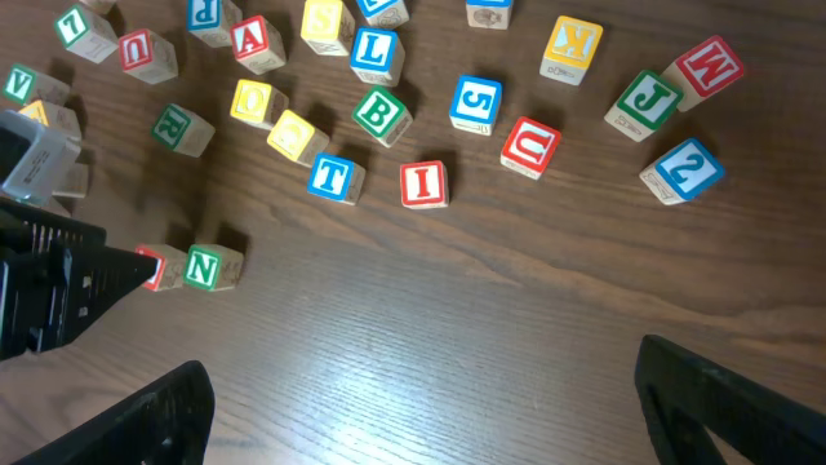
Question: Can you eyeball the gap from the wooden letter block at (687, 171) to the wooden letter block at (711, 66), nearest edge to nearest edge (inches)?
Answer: 0.8

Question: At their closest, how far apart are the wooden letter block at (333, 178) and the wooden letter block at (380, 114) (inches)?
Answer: 0.9

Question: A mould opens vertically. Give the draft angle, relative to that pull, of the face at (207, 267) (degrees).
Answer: 88

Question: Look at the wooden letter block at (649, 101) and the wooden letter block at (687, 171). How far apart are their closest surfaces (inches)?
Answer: 0.6

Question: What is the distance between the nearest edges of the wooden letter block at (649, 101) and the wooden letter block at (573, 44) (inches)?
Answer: 1.1

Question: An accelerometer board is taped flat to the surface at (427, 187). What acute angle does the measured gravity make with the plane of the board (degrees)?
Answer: 89

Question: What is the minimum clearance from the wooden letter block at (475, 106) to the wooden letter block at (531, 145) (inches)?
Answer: 0.5

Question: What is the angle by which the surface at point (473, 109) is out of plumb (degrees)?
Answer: 88

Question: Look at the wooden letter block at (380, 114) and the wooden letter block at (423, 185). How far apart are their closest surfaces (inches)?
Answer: 1.0

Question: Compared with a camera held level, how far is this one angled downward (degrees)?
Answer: 79

